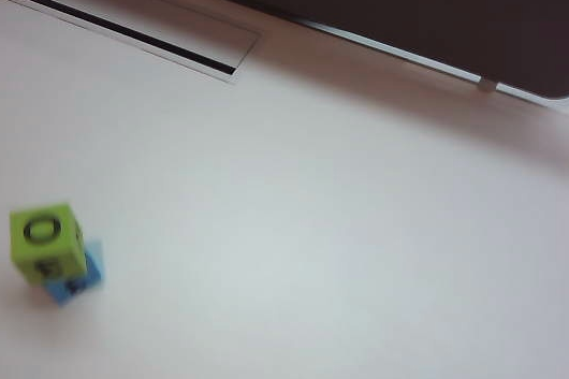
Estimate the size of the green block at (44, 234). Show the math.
Actual size ≈ 6.5 cm
Edges: (40, 207), (52, 280)
Size in the image = √((52 - 40)² + (280 - 207)²) = 74 px
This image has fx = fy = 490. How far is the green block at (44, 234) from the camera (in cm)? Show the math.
Depth = focal length × actual size / size in the image = 490 × 6.5 / 74 = 43.0 cm
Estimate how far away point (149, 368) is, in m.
0.47
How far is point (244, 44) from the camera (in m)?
0.68
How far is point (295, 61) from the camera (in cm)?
66.7
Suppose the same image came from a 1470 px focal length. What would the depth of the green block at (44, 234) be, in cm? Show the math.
Depth = focal length × actual size / size in the image = 1470 × 6.5 / 74 = 129.1 cm
